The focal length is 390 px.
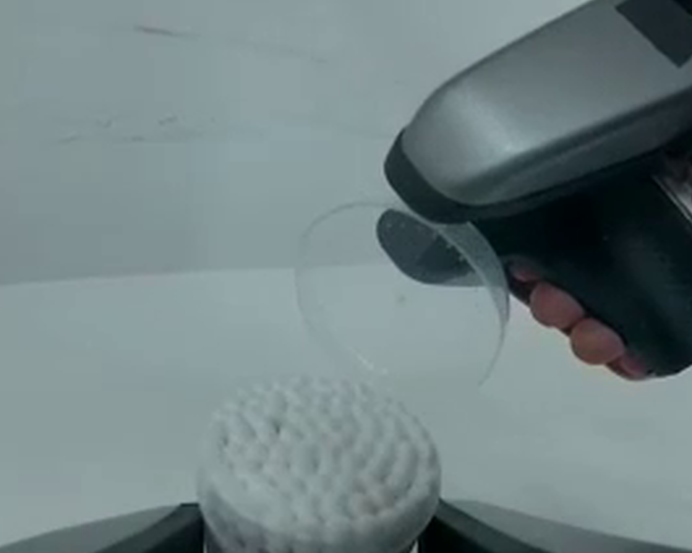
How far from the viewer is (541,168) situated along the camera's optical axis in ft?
0.231

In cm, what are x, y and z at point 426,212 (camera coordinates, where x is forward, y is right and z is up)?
(8.0, 1.6, 1.3)

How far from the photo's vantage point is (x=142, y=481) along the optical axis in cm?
15.4

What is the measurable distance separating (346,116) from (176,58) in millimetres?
312

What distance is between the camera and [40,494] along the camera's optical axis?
12.7 cm

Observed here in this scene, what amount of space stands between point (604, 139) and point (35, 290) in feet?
1.365

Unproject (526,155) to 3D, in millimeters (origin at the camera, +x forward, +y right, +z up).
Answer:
(69, 33, 23)

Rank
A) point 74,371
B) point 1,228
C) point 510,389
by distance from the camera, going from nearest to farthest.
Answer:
point 74,371
point 510,389
point 1,228

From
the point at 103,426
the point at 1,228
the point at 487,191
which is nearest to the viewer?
the point at 487,191

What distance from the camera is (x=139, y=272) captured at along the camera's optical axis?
0.571 meters

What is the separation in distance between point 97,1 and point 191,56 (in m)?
0.155

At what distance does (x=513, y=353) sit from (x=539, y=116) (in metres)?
0.344

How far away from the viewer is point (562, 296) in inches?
4.16

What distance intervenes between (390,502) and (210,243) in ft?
2.017

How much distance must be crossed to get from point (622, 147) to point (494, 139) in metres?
0.027

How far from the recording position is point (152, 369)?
0.786ft

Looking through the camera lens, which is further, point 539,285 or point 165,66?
point 165,66

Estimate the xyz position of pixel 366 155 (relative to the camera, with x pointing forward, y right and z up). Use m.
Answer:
(0.755, 0.042, 0.236)

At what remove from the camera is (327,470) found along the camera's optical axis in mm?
69

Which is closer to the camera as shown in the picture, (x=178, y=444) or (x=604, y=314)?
(x=604, y=314)

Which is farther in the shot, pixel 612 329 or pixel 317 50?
pixel 317 50

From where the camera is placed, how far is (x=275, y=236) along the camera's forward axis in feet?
2.274

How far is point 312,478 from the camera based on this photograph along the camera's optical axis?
0.221ft
